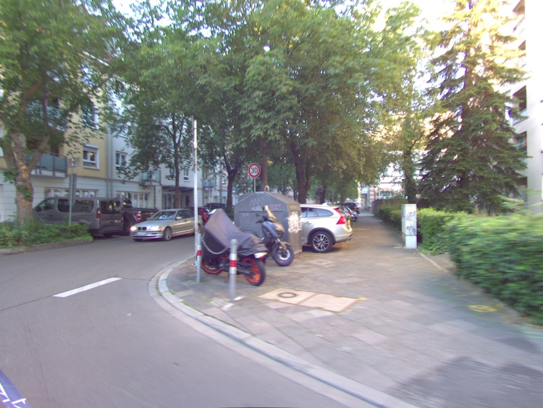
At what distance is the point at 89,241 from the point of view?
48.6ft

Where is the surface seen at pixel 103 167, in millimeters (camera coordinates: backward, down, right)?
(-24707, -2636, -12480)

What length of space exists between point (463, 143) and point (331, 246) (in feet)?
42.8

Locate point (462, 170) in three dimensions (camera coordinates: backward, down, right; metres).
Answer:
(-18.91, -1.77, 10.45)

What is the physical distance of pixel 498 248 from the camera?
15.0ft

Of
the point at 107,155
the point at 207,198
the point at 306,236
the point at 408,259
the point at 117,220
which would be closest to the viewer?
the point at 408,259

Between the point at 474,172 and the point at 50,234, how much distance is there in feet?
67.8

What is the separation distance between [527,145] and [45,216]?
28.5 meters

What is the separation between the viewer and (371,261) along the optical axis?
8.48 meters

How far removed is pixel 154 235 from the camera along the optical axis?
15.1 m

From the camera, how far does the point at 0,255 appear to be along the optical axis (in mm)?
10949

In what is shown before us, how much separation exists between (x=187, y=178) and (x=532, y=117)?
99.8 ft

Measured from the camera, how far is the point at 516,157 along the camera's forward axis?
19.2 m

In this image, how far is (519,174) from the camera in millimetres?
18667

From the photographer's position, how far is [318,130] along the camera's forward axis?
459 inches

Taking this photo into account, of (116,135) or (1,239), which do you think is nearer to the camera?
(1,239)

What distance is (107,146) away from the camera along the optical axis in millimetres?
25034

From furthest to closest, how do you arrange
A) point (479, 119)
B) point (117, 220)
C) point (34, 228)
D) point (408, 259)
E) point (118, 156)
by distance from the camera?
point (118, 156), point (479, 119), point (117, 220), point (34, 228), point (408, 259)

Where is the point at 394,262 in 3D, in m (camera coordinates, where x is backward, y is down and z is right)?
(-8.37, 1.38, 3.00)

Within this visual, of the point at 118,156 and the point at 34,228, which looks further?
the point at 118,156

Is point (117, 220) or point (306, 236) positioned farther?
point (117, 220)

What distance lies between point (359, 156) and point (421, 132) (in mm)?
7340

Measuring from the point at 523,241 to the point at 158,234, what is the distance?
13493 millimetres
